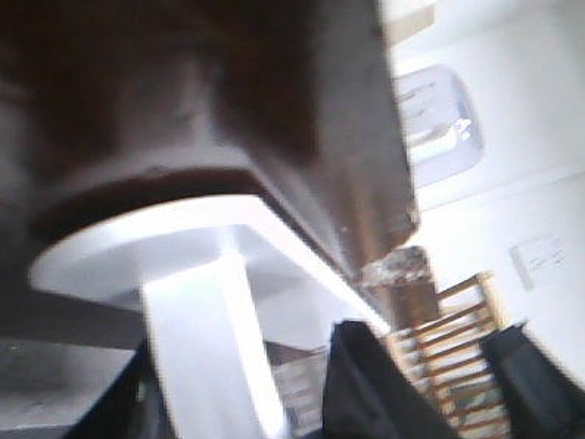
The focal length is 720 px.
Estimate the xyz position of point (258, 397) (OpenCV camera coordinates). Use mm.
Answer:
(-4, 21, 86)

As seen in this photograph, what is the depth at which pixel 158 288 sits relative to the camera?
91 mm

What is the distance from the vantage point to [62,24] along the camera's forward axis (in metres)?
0.056

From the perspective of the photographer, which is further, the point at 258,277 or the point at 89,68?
the point at 258,277

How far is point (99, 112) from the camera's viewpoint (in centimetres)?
6.9

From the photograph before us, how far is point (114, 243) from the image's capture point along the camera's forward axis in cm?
8.0

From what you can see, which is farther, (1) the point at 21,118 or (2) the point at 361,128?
(2) the point at 361,128

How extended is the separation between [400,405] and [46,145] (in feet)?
0.155

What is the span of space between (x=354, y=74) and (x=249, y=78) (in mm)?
15

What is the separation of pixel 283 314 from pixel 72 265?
6.2 cm

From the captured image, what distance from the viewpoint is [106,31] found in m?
0.058

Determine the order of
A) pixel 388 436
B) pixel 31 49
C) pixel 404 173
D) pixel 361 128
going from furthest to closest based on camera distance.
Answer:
1. pixel 404 173
2. pixel 361 128
3. pixel 388 436
4. pixel 31 49

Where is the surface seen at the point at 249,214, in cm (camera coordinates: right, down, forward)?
(-0.5, -0.1, 8.6)

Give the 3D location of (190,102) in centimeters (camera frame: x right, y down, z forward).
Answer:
(-1.0, -1.2, 7.3)

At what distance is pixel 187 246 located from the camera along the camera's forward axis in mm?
84

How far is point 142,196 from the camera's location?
0.301 ft

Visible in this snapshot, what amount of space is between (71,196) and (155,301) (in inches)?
0.65

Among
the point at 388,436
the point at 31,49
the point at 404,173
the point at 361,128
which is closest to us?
the point at 31,49

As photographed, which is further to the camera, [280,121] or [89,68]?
[280,121]

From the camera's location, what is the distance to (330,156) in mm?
102

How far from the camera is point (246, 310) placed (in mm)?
90

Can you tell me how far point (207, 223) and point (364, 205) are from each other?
6.3 centimetres
